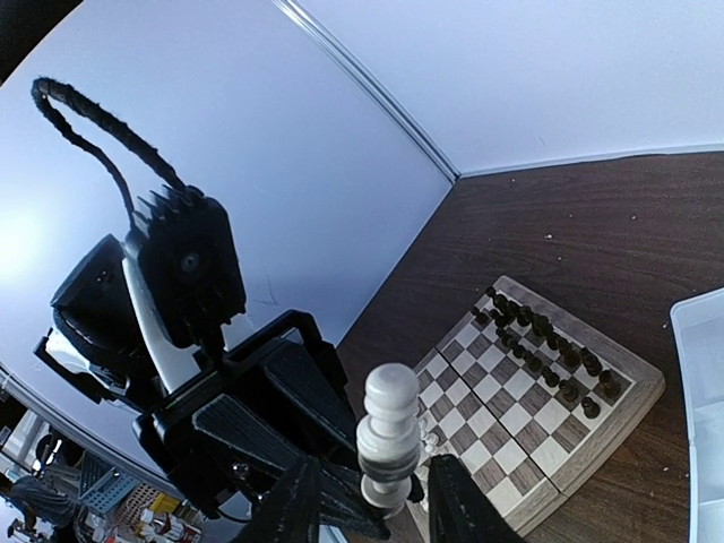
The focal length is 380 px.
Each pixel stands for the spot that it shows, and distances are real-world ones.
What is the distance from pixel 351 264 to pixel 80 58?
2.471ft

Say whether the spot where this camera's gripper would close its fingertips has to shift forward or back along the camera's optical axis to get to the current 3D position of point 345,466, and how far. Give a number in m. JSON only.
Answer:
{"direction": "forward", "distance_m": 0.037}

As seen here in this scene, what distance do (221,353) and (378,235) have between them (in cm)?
73.9

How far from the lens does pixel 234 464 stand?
0.431 ft

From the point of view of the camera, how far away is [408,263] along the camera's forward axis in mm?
810

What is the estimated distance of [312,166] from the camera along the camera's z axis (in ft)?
2.623

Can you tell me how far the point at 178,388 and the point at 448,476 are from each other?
123mm

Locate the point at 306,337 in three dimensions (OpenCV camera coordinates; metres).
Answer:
(-0.030, 0.034, 0.187)

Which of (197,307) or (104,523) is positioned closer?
(197,307)

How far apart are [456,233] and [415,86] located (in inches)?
13.14

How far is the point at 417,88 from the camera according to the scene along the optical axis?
0.767 m

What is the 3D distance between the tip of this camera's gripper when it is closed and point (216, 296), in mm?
82

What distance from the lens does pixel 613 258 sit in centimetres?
42.1

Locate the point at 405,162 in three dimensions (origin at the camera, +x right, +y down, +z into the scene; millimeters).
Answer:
(93, -256, 904)

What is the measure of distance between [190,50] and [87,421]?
0.809m

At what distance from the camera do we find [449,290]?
2.110 feet

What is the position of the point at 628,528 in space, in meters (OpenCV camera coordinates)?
(0.222, 0.221, 0.220)

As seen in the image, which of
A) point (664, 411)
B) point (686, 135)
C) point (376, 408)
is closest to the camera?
point (376, 408)

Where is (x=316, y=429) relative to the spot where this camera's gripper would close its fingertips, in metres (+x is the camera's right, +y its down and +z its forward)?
(-0.021, 0.005, 0.041)

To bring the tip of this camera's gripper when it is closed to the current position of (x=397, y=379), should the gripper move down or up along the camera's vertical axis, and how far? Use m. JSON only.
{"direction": "up", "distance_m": 0.031}

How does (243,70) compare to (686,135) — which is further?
(243,70)

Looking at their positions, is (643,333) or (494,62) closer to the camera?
(643,333)

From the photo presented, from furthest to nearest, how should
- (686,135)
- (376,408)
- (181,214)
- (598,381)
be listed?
(686,135) > (598,381) > (181,214) > (376,408)

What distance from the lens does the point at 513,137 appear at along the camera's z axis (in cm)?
70.0

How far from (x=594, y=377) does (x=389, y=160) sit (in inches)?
27.14

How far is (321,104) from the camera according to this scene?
79.7 cm

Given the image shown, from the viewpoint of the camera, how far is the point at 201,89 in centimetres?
67.5
